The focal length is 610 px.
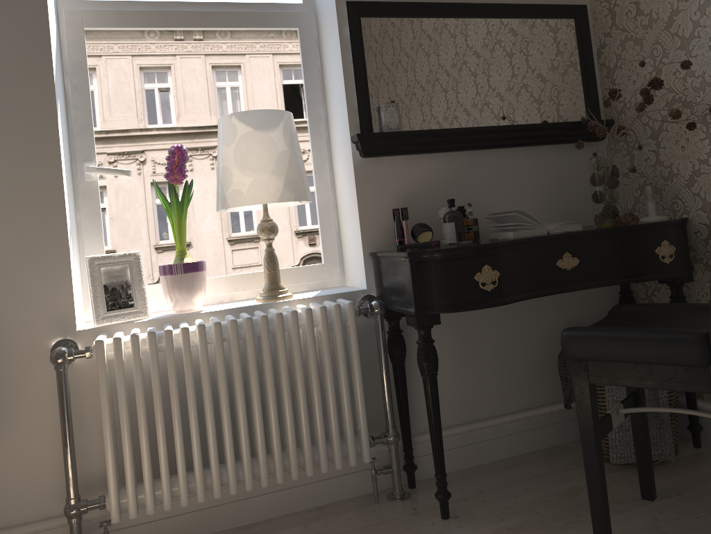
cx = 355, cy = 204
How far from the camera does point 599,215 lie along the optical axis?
2239mm

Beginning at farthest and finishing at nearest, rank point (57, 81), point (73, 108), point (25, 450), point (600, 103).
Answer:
point (600, 103)
point (73, 108)
point (57, 81)
point (25, 450)

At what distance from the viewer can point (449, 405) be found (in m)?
2.25

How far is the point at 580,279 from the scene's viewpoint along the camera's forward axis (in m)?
2.02

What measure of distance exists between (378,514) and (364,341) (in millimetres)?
550

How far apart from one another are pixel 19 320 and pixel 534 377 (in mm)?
1808

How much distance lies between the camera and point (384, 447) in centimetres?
214

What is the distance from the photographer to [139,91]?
2.23 meters

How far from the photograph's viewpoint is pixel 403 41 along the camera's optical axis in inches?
90.3

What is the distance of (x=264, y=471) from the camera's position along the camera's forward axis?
186cm

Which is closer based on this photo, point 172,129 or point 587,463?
point 587,463

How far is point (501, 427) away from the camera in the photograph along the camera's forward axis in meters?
2.30

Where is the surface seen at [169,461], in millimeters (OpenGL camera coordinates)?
(-589, -808, -1935)

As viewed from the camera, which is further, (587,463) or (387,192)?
(387,192)

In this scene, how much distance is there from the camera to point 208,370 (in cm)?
184

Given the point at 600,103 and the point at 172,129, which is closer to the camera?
the point at 172,129

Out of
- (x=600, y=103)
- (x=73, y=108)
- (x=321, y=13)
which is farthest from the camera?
(x=600, y=103)

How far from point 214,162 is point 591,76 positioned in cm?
157

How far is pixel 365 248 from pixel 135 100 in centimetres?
99

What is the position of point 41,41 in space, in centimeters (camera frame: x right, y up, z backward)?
(-98, 51, -191)

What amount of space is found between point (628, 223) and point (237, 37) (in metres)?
1.59

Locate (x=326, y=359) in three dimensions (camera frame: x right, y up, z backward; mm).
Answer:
(-92, -490, -1951)

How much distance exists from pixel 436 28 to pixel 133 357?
5.16ft
